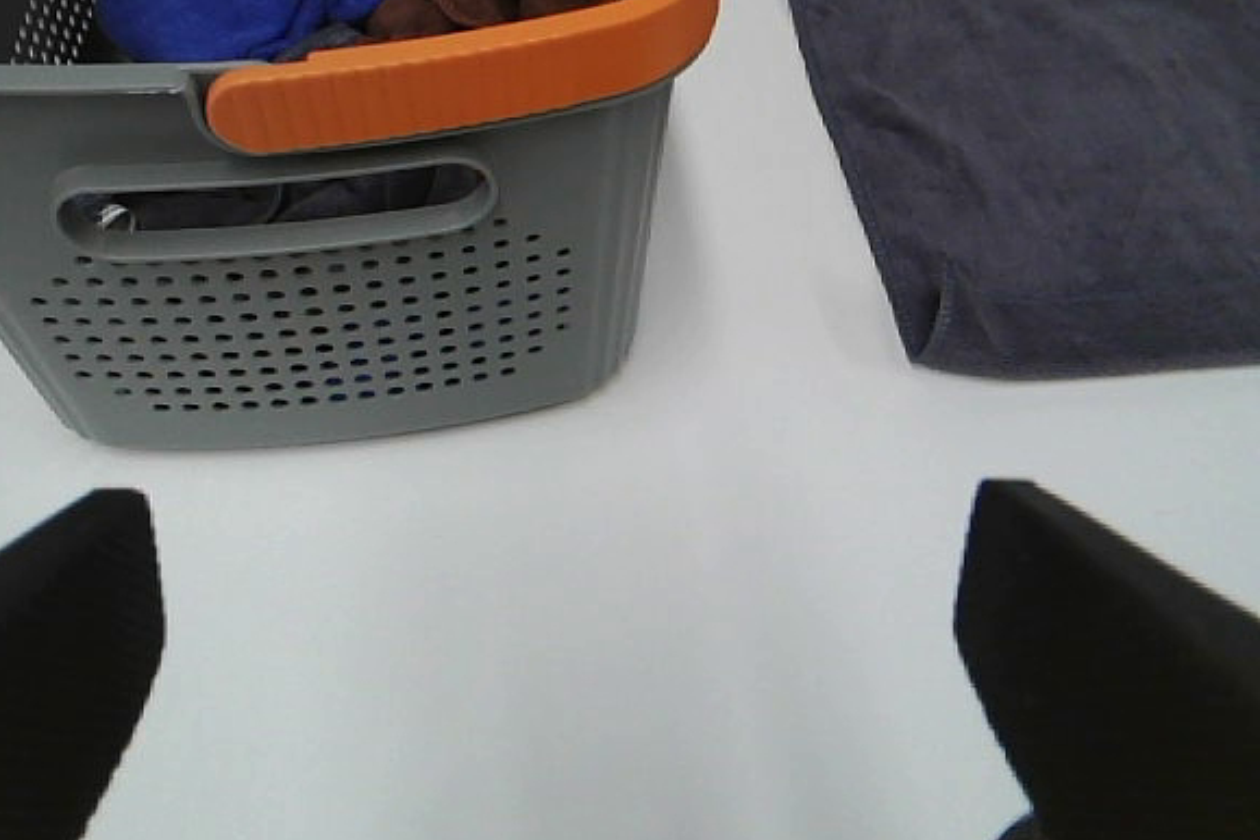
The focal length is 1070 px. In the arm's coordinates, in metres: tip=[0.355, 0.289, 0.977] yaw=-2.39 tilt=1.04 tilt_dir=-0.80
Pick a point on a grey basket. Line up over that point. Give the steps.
Grey basket: at (484, 305)
Spot straight below the gripper: below the picture
Gap right in the picture ≈ -0.026 m
Gap up in the picture ≈ 0.161 m
Picture right, in the arm's axes = (cos(yaw), sin(yaw)) = (cos(-2.39), sin(-2.39)) = (-0.731, -0.683)
Picture up, in the arm's axes = (-sin(yaw), cos(yaw)) = (0.683, -0.731)
Move = gap right * picture right + gap up * picture up = -0.026 * (-0.731, -0.683) + 0.161 * (0.683, -0.731) = (0.129, -0.100) m
New position = tip + move = (0.355, 0.289) + (0.129, -0.100) = (0.484, 0.189) m
Length of the move = sqrt(0.129^2 + (-0.100)^2) = 0.163 m
Already lined up (within 0.02 m)? 0.163 >= 0.02, so no
